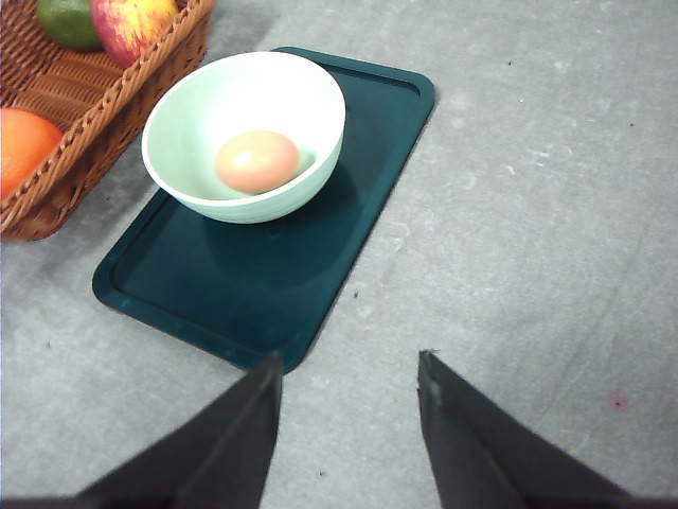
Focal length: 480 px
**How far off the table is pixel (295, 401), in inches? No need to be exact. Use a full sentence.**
Pixel (295, 401) is 0 inches above the table.

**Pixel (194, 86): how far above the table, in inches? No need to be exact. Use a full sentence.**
Relative to the table, the height of pixel (194, 86) is 2 inches.

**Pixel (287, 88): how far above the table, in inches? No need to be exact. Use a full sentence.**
Measured up from the table, pixel (287, 88) is at 2 inches.

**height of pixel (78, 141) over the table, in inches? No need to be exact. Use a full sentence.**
Measured up from the table, pixel (78, 141) is at 2 inches.

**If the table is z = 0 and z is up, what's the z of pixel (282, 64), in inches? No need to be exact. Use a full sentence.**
Measured up from the table, pixel (282, 64) is at 2 inches.

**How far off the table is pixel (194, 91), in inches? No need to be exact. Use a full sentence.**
Pixel (194, 91) is 2 inches above the table.

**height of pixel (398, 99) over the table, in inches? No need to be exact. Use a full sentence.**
Relative to the table, the height of pixel (398, 99) is 0 inches.

